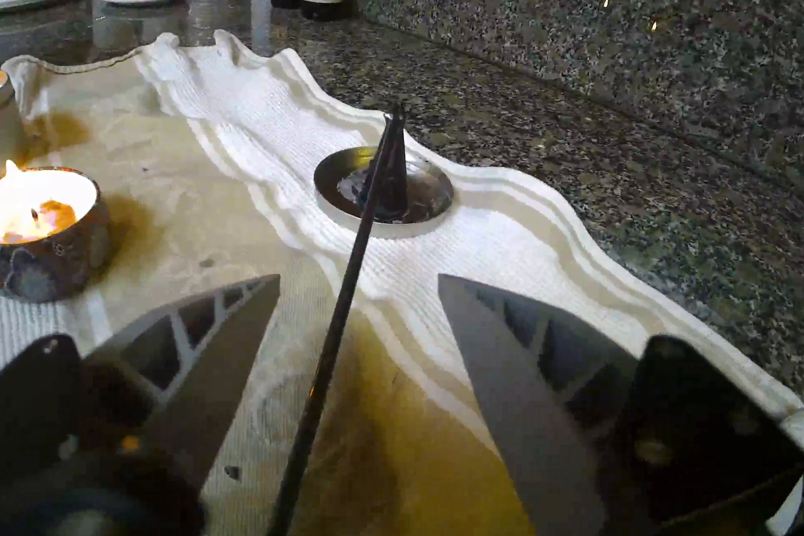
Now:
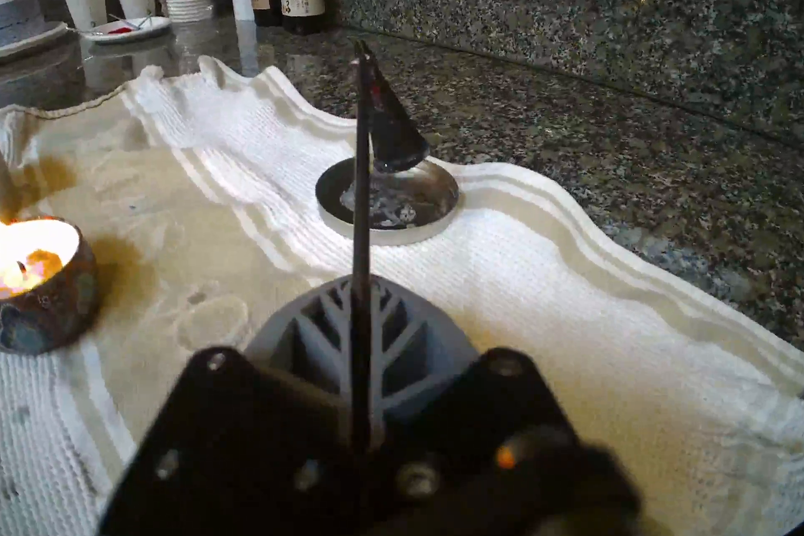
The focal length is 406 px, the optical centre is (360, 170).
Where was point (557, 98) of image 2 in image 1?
[562, 114]
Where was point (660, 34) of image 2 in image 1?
[669, 65]
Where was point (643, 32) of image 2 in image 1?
[653, 61]
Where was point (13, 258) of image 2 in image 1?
[26, 205]
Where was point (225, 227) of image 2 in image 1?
[237, 200]
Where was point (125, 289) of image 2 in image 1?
[135, 249]
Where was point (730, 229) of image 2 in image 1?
[716, 258]
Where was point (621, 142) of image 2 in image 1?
[620, 164]
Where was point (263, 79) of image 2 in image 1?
[279, 60]
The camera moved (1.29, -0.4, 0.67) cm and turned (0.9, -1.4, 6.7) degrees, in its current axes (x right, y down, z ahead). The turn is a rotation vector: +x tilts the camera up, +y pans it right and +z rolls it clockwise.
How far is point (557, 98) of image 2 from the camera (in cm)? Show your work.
In image 1: (562, 114)
Lens distortion: small
Corrected for the turn = (562, 114) rotated by (-0.9, 1.4, -6.7) degrees = (566, 96)
Parallax in x = 566 − 557 = 9 px, too small to triangulate
Depth ≈ 38.6 cm
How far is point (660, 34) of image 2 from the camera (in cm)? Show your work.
In image 1: (669, 65)
Lens distortion: too large to triangulate
Depth ≈ 35.7 cm
